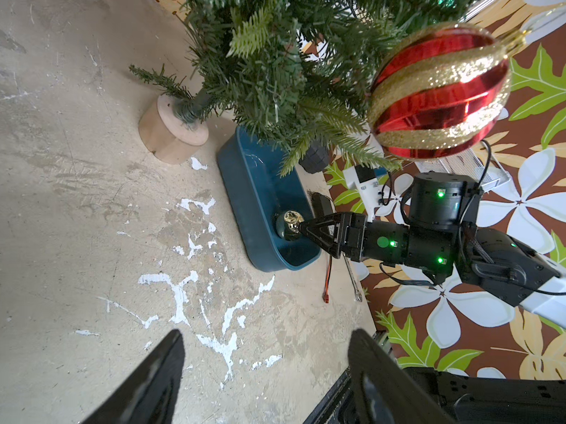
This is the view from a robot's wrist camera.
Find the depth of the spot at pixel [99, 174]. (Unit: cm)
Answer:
23.8
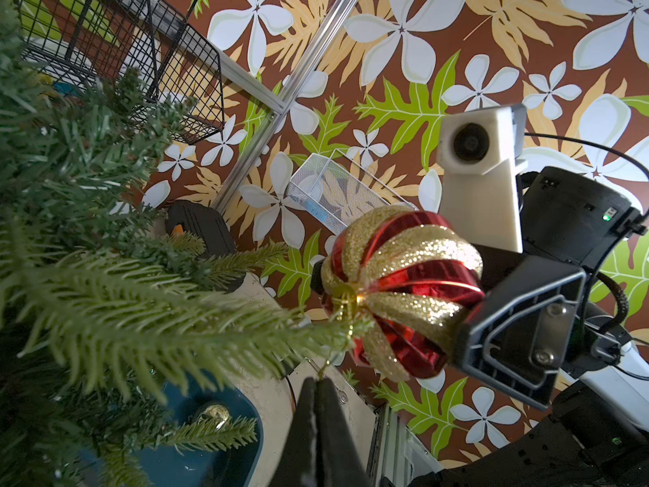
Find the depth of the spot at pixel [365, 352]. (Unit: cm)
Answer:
11.3
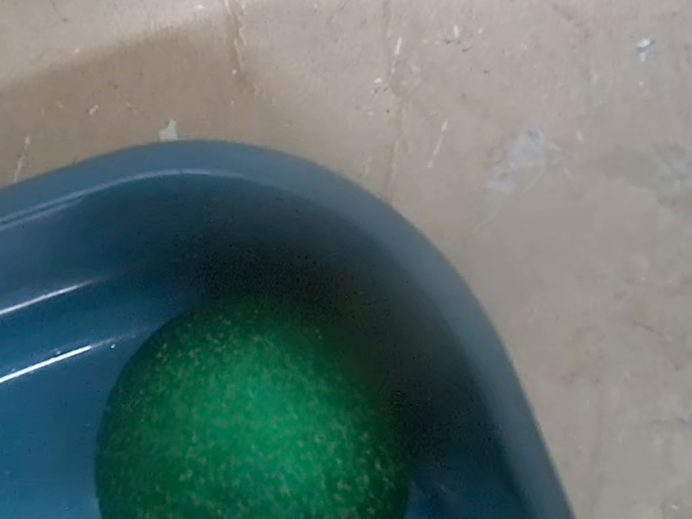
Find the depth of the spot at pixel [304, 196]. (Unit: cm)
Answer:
10.5
